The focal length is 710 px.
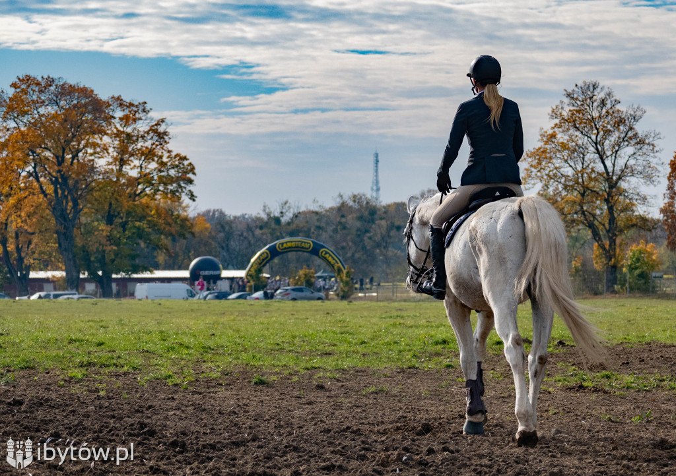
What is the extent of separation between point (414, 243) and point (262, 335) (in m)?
8.21

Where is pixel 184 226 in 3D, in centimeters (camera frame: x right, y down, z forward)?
(-1264, -95, 5819)

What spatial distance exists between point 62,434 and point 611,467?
4.14 m

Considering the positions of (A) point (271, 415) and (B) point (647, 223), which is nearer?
(A) point (271, 415)

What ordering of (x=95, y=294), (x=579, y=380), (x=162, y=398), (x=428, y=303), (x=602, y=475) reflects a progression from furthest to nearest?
(x=95, y=294) > (x=428, y=303) > (x=579, y=380) > (x=162, y=398) > (x=602, y=475)

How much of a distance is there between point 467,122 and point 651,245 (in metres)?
51.0

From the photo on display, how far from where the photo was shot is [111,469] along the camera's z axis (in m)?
4.91

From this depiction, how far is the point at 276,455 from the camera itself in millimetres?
5309

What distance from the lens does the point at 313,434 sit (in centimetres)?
593

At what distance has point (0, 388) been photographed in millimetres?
7773

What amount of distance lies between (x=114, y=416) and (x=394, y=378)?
429cm

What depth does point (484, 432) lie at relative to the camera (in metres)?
6.10

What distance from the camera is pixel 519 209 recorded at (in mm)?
5660

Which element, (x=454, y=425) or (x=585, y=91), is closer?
(x=454, y=425)

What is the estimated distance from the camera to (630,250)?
45.1 meters

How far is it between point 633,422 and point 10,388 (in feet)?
21.2

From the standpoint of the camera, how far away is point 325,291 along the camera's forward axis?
57.1 meters

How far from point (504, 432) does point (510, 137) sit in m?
2.60

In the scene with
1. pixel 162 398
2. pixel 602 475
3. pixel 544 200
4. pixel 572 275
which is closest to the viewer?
pixel 602 475

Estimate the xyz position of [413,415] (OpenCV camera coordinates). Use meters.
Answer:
(0.74, 1.74, 6.95)

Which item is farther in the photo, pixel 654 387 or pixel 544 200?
pixel 654 387

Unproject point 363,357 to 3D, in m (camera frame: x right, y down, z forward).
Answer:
(0.42, 1.99, 11.73)

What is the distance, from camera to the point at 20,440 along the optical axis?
5.35m
